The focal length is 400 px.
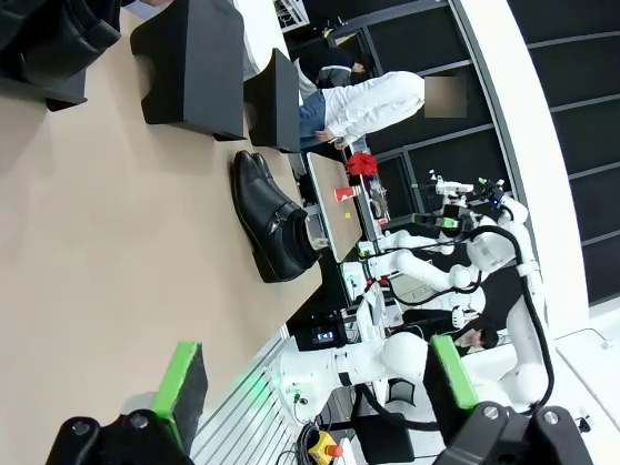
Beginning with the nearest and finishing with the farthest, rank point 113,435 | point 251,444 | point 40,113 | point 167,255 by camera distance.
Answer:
1. point 113,435
2. point 40,113
3. point 167,255
4. point 251,444

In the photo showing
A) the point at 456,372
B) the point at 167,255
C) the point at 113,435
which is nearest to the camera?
the point at 113,435

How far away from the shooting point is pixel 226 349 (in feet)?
1.924

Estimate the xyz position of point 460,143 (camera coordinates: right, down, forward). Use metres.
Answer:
(1.716, -1.020, 4.316)

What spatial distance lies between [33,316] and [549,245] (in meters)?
4.673

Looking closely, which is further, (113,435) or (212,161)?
(212,161)

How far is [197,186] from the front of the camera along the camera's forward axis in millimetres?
636

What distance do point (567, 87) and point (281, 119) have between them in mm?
4185

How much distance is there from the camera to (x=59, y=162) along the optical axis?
0.357 meters

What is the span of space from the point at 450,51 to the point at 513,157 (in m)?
1.423

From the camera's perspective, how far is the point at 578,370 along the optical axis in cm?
308.7

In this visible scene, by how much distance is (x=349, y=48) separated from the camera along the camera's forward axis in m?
4.546

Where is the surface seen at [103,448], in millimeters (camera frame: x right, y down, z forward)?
(-56, 58, 88)

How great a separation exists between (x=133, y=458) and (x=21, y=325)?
0.885 ft

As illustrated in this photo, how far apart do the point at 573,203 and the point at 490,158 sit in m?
1.107

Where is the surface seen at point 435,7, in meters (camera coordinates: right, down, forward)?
(1.462, -2.671, 4.091)

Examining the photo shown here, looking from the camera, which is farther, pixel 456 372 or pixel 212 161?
pixel 212 161

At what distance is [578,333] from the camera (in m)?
3.703

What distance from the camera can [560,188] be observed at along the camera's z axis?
3.829 metres

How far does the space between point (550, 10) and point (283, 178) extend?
4.390m

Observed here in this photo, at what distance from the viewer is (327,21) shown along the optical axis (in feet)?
14.783

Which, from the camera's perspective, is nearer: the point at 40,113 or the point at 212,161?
the point at 40,113

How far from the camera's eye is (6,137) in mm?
289
